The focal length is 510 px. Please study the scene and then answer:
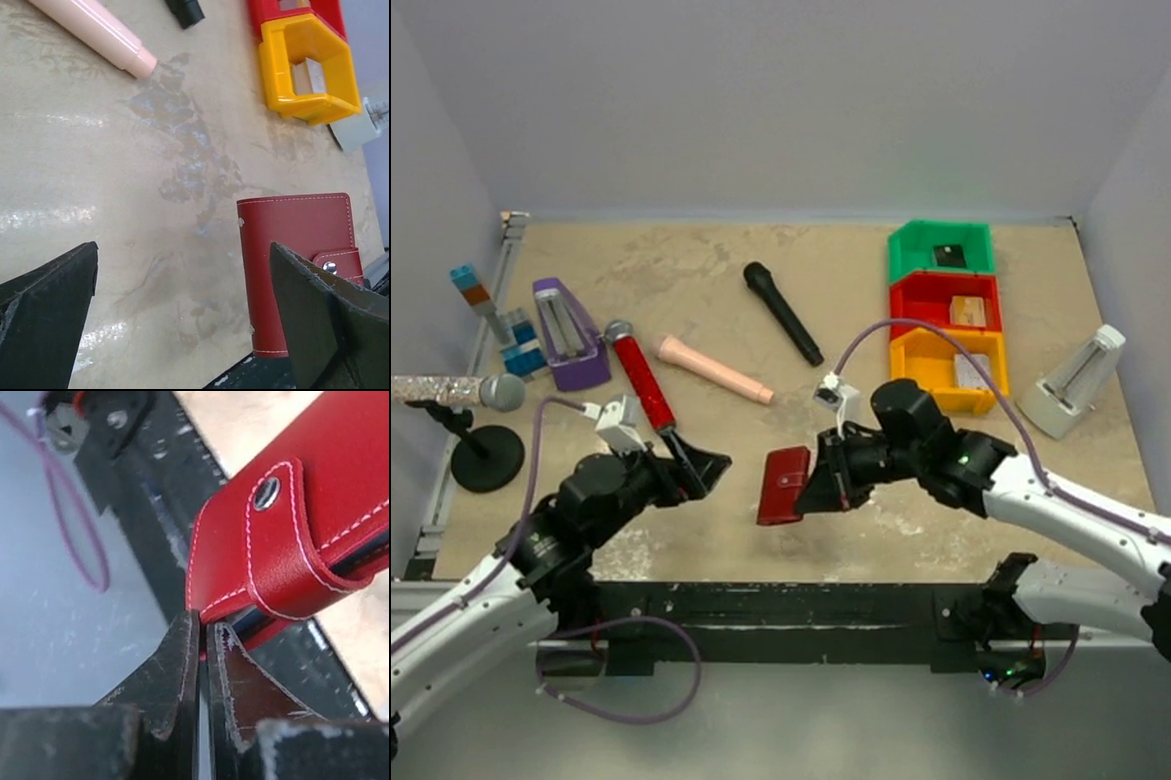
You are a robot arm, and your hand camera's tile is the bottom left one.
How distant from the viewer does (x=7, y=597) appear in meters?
0.608

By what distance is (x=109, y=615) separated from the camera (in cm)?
44.0

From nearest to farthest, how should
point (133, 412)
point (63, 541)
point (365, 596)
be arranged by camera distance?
point (365, 596) < point (133, 412) < point (63, 541)

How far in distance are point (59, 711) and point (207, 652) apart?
7.8 cm

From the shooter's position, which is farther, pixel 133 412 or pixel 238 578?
pixel 133 412

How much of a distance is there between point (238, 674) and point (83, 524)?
0.383 meters

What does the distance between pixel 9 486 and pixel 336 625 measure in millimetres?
429

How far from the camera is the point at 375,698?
0.873ft

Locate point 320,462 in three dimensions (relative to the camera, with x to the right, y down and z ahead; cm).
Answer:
(3.0, -3.0, 11.8)

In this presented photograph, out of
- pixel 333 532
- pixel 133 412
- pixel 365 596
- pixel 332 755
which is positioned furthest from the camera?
pixel 133 412

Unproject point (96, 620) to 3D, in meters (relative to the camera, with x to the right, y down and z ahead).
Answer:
(-0.087, 0.031, 0.457)

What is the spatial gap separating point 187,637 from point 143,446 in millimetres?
290

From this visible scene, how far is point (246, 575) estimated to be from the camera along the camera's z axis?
126 millimetres

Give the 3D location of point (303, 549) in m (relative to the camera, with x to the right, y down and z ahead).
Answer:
(0.024, -0.008, 0.111)

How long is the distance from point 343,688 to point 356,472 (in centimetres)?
19.5

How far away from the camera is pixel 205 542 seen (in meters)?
0.156

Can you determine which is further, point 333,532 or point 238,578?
point 238,578

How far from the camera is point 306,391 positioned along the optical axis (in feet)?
0.895

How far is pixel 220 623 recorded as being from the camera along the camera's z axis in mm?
130

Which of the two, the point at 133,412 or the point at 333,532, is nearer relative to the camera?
the point at 333,532

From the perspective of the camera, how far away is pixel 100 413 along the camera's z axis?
40.7 centimetres

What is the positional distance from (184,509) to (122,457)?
8.1cm

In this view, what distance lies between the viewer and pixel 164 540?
1.215 ft
